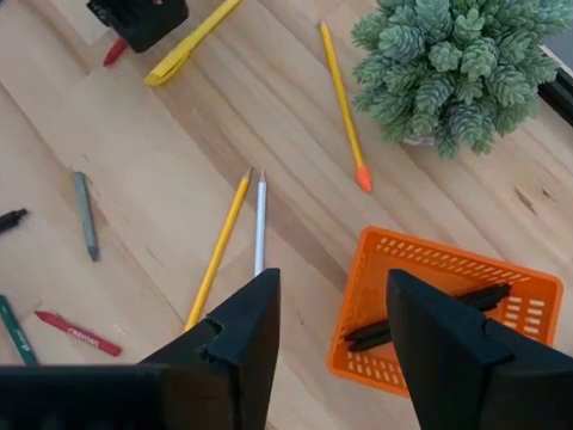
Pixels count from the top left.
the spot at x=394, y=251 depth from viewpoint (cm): 32.7
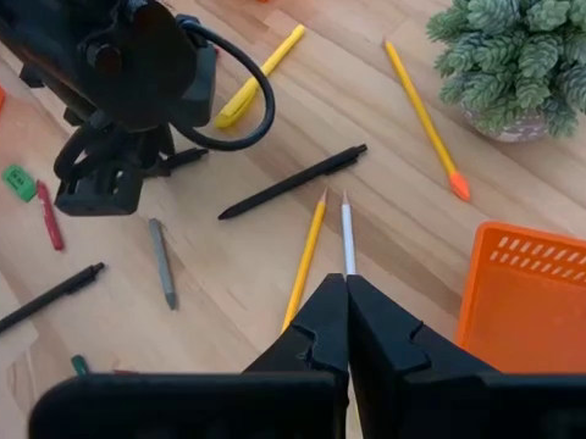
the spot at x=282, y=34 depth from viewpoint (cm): 41.6
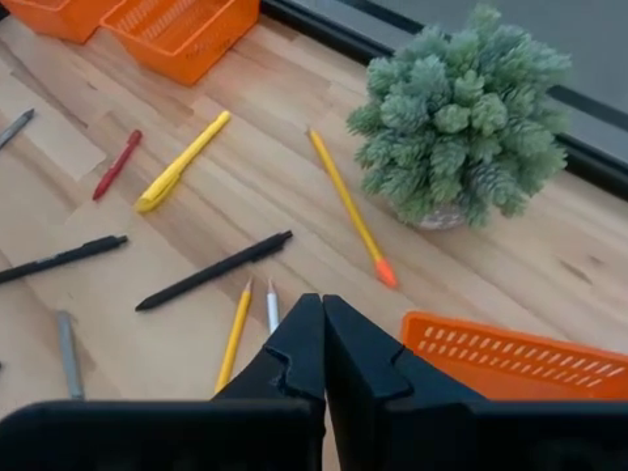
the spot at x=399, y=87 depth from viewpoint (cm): 28.3
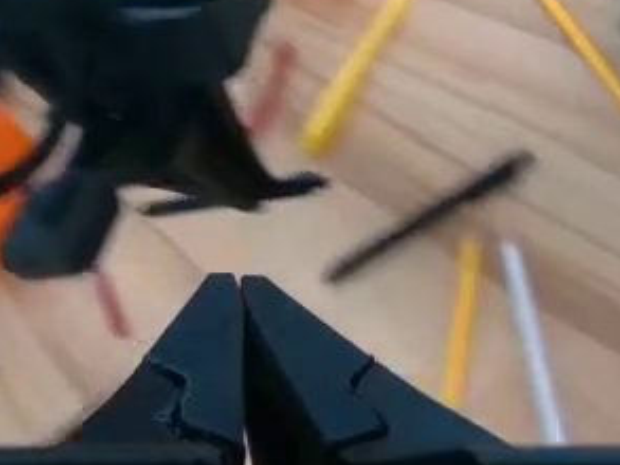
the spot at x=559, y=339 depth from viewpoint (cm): 39.9
